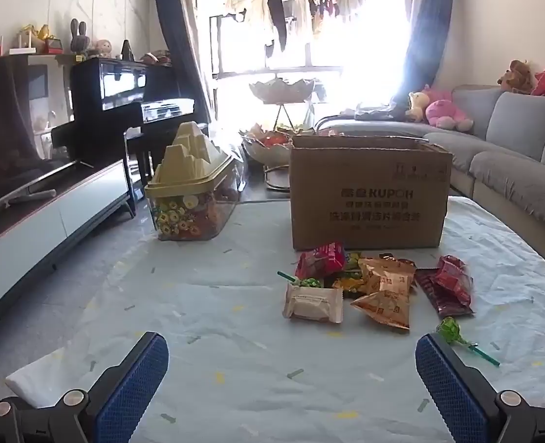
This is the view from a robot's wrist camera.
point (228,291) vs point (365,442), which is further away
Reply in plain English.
Point (228,291), by depth.
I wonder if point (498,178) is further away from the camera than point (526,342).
Yes
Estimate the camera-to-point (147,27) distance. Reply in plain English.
About 252.4 cm.
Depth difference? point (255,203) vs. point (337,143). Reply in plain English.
It's 14.1 cm deeper.
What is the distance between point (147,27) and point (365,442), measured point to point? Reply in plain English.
The distance is about 355.2 cm.
